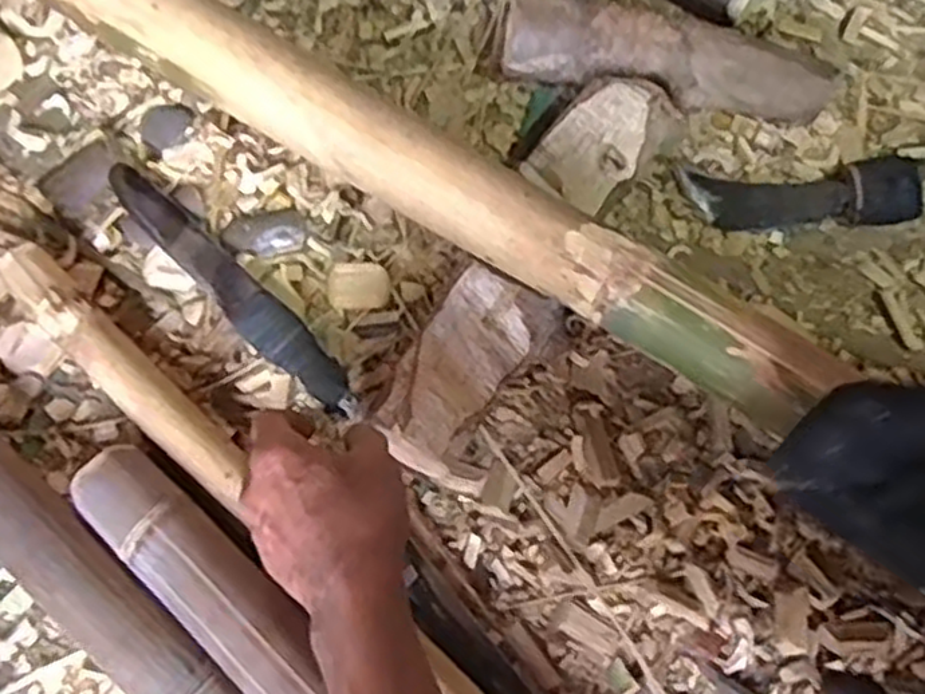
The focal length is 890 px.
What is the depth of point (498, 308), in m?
0.622
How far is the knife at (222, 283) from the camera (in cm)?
66.1
